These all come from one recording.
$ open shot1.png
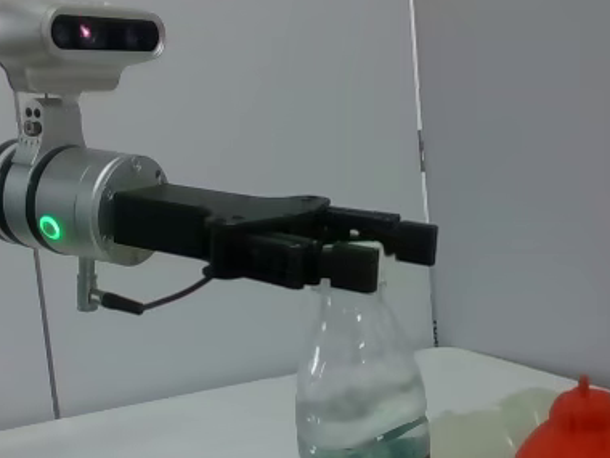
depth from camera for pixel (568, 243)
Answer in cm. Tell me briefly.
The camera is separated from pixel (568, 243) by 86.3 centimeters.

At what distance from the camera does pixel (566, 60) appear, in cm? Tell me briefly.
The distance from the camera to pixel (566, 60) is 84.1 centimeters.

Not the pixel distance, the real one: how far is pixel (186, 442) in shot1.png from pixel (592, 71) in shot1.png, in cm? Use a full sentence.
A string stretched from pixel (186, 442) in shot1.png to pixel (592, 71) in shot1.png would measure 45.0 centimeters.

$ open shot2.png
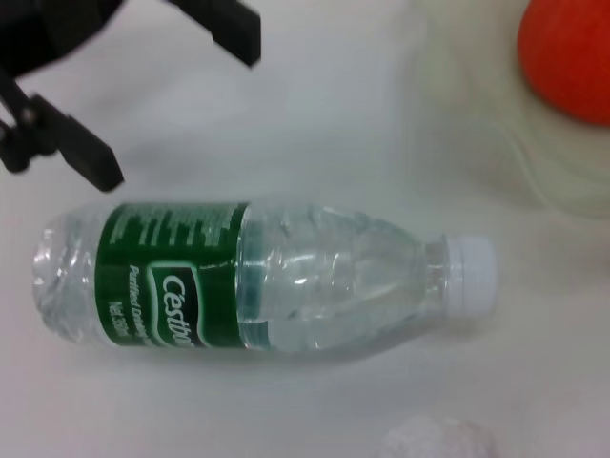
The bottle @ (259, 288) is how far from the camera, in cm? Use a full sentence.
From where the picture was taken, the bottle @ (259, 288) is about 21.4 centimeters away.

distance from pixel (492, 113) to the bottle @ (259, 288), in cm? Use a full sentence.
The direct distance between pixel (492, 113) and the bottle @ (259, 288) works out to 15.9 centimeters.

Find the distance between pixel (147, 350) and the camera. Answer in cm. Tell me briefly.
Along the camera's viewing axis, pixel (147, 350) is 26.1 centimeters out.

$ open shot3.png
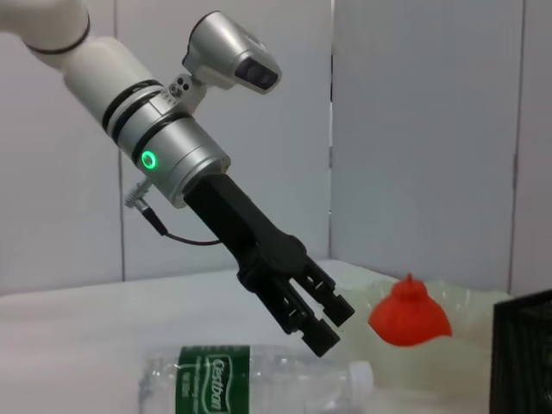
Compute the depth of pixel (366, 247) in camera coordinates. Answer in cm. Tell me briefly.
From the lens, pixel (366, 247) is about 97.1 centimeters away.

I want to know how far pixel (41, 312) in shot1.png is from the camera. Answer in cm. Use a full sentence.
Seen from the camera, pixel (41, 312) in shot1.png lies at a depth of 87.0 centimeters.

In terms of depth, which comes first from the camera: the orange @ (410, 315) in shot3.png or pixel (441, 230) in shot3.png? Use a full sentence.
Between the orange @ (410, 315) in shot3.png and pixel (441, 230) in shot3.png, the lens is nearest to the orange @ (410, 315) in shot3.png.

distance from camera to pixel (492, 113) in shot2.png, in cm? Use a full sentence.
From the lens, pixel (492, 113) in shot2.png is about 29.4 centimeters away.

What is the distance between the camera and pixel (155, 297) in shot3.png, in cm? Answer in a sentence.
The camera's distance to pixel (155, 297) in shot3.png comes out to 78.1 centimeters.

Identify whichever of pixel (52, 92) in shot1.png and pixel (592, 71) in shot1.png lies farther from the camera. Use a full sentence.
Looking at pixel (52, 92) in shot1.png and pixel (592, 71) in shot1.png, the one further back is pixel (592, 71) in shot1.png.

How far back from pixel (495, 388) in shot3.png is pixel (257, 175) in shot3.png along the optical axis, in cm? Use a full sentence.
Along the optical axis, pixel (257, 175) in shot3.png lies beyond pixel (495, 388) in shot3.png by 62.4 centimeters.

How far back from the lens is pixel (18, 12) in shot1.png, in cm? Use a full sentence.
The estimated depth of pixel (18, 12) in shot1.png from the camera is 46.9 centimeters.

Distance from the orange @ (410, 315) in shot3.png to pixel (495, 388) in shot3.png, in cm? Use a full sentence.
Taking depth into account, pixel (495, 388) in shot3.png and the orange @ (410, 315) in shot3.png are 16.2 centimeters apart.

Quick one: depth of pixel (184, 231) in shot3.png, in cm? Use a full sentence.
The camera is separated from pixel (184, 231) in shot3.png by 92.6 centimeters.

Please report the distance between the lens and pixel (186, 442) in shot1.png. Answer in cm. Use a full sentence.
Measured from the camera, pixel (186, 442) in shot1.png is 77.1 centimeters away.

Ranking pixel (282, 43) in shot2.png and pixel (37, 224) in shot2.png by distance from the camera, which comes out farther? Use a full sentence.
Comparing pixel (37, 224) in shot2.png and pixel (282, 43) in shot2.png, the more distant object is pixel (282, 43) in shot2.png.

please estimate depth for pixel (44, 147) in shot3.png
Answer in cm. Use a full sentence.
Pixel (44, 147) in shot3.png lies at roughly 80.6 centimeters from the camera.

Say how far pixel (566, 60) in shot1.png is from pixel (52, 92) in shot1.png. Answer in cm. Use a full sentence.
The direct distance between pixel (566, 60) in shot1.png and pixel (52, 92) in shot1.png works out to 49.8 centimeters.

